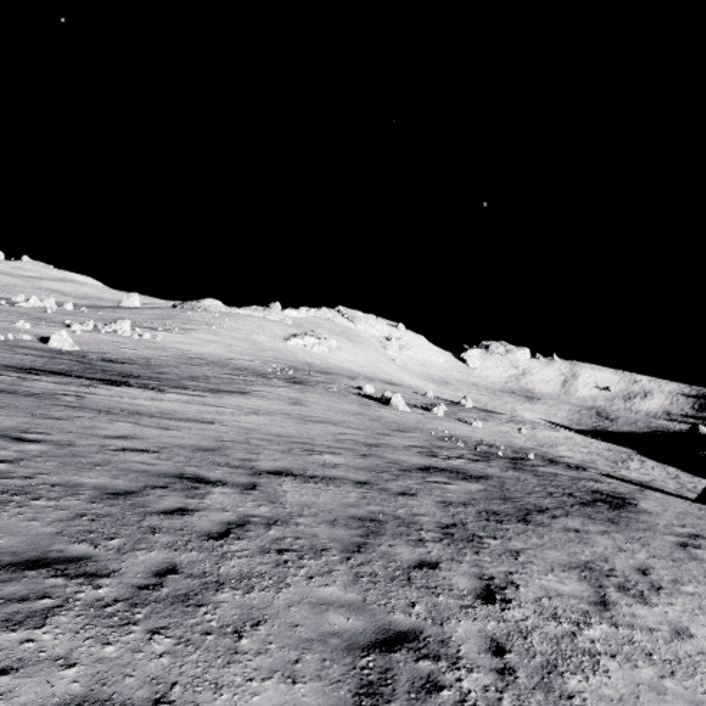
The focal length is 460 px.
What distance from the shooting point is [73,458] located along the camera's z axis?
9.51 metres

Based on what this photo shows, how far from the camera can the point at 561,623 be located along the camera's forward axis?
22.3ft

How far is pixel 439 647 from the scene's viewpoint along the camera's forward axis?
17.9 feet

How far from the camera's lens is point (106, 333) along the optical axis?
44.1 meters

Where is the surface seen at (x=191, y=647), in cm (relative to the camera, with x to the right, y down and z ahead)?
(-154, 282, 468)

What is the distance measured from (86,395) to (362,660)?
15.1 metres

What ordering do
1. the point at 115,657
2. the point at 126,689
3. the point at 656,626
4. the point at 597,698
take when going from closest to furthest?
the point at 126,689, the point at 115,657, the point at 597,698, the point at 656,626

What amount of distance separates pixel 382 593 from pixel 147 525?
3.57 m

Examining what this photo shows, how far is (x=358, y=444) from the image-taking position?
1748cm

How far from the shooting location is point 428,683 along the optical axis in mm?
4819

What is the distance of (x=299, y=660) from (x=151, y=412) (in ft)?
41.6

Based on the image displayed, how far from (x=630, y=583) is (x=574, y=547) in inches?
55.2

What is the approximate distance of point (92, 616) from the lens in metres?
4.86

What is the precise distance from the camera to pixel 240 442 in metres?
13.8

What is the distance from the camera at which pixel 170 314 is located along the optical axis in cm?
6827

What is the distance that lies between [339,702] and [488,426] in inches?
1505

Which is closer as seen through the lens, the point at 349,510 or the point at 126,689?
the point at 126,689

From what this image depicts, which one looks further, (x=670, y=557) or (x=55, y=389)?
(x=55, y=389)

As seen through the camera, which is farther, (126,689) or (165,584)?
(165,584)

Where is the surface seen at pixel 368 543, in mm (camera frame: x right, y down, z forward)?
(270, 3241, 8117)

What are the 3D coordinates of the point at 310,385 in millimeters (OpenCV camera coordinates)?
(-3589, 2750, 39910)

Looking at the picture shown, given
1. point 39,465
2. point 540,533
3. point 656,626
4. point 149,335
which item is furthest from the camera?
point 149,335

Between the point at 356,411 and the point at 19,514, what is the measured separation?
23846 mm
